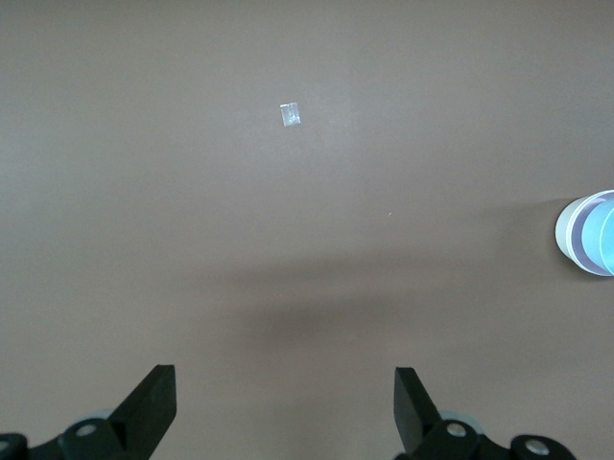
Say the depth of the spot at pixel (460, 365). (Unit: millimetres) 581 millimetres
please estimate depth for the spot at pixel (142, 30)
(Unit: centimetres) 51.5 centimetres
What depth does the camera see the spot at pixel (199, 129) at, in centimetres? 53.5 centimetres
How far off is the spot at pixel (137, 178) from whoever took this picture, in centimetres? 54.7 centimetres
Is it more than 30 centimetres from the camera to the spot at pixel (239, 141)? yes
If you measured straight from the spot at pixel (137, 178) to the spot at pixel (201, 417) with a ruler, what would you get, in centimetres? 39.4 centimetres
